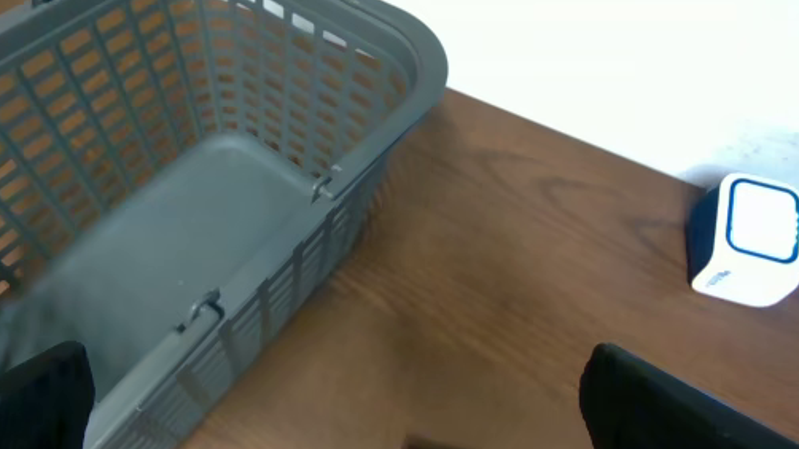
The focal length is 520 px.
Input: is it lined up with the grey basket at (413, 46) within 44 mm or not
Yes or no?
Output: No.
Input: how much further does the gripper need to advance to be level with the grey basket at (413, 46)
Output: 32.0 cm.
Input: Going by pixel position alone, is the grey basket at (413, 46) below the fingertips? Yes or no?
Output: No.
